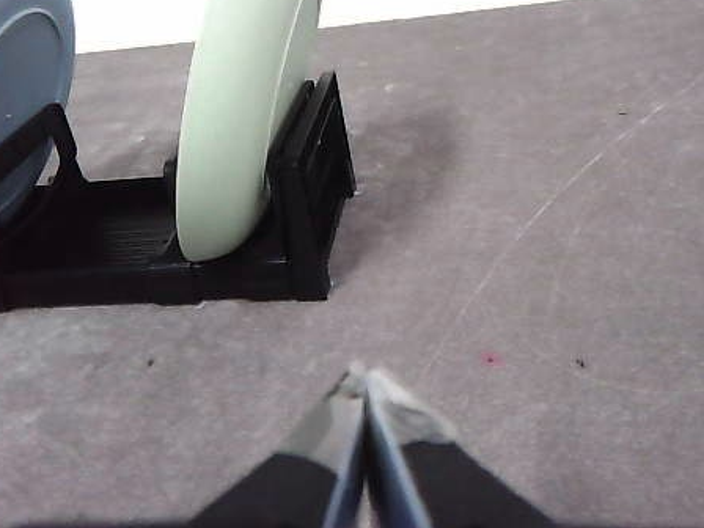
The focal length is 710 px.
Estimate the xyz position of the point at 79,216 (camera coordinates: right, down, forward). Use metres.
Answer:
(-0.174, -0.031, 0.459)

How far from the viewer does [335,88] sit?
1.351 feet

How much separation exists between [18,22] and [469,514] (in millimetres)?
363

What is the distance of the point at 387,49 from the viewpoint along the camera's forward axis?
2.164 ft

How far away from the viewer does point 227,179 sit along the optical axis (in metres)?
0.296

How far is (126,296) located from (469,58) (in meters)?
0.372

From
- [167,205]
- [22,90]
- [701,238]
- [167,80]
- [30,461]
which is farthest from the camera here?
[167,80]

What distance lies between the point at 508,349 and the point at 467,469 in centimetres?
22.5

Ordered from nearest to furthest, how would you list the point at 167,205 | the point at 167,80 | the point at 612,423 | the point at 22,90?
the point at 612,423
the point at 22,90
the point at 167,205
the point at 167,80

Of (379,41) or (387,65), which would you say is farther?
(379,41)

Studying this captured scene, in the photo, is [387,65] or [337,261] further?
[387,65]

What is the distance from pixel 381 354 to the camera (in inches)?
12.64

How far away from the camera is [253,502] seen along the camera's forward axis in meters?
0.084

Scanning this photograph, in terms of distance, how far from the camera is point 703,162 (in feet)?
1.343

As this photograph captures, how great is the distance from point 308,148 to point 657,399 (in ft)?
0.625

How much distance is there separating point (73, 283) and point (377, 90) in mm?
305

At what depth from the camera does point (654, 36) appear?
585mm

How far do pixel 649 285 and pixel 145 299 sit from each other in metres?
0.254

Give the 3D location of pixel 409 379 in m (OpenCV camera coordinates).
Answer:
(0.025, 0.050, 0.305)

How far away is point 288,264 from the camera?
0.355 meters

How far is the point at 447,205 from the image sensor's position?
0.419 m

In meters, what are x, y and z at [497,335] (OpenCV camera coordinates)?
(0.066, 0.032, 0.318)

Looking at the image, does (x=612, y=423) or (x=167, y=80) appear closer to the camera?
(x=612, y=423)
